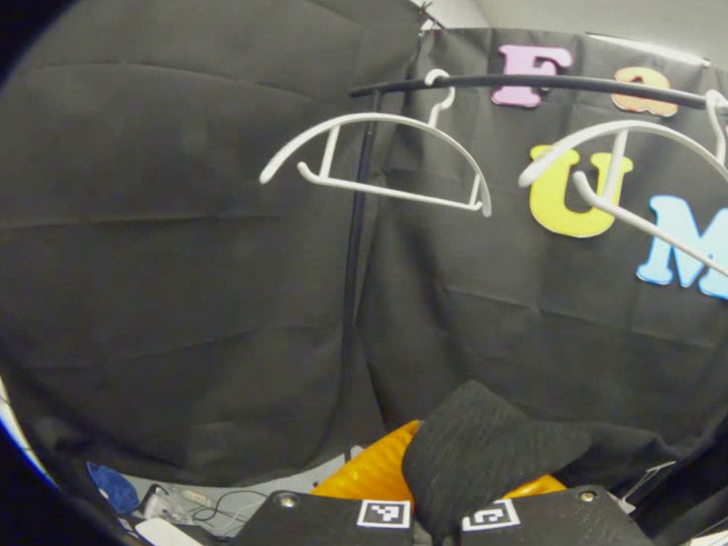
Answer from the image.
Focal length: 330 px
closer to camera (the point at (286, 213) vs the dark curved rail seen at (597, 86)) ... the dark curved rail seen at (597, 86)
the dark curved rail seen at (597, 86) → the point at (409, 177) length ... 98.5 centimetres
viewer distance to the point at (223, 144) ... 72.7 centimetres
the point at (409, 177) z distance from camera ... 117.6 centimetres
